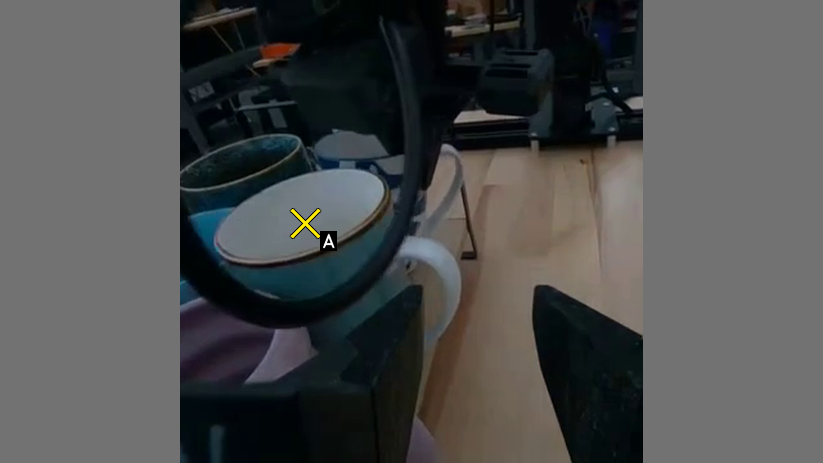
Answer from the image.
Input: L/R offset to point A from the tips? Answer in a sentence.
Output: In the left-right direction, point A is displaced from the claw by 0.082 m left.
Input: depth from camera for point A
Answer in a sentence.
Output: The estimated depth of point A from the camera is 0.207 m.
